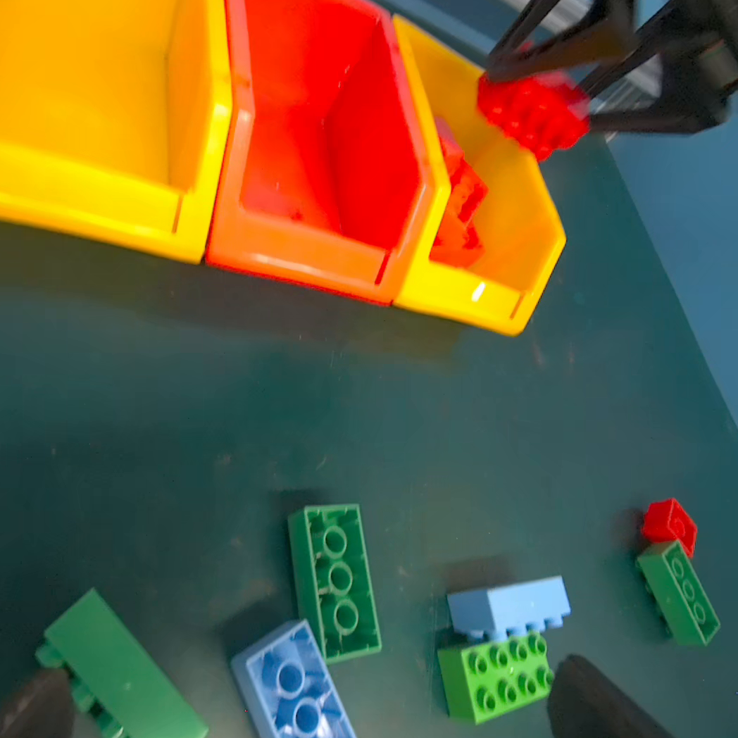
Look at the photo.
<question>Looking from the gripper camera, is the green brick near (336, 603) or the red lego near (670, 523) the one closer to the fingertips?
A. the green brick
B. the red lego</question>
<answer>A.</answer>
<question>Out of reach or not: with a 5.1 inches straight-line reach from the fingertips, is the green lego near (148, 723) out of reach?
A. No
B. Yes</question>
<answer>A.</answer>
